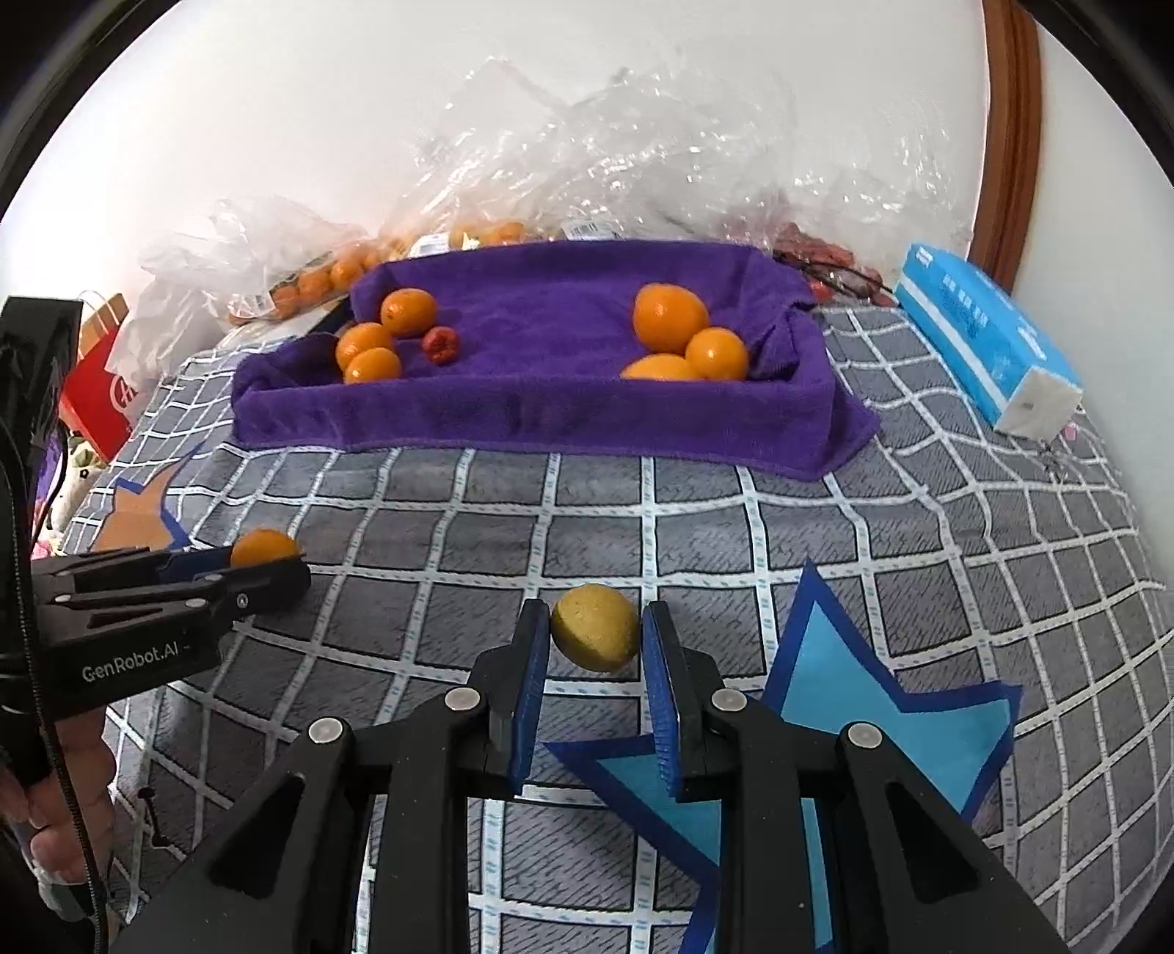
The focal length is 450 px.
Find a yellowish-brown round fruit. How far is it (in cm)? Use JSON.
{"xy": [593, 621], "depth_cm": 11.0}
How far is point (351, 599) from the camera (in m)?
0.16
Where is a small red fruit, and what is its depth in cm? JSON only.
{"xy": [442, 343], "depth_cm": 25.5}
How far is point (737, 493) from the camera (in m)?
0.18
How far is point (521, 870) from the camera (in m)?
0.09
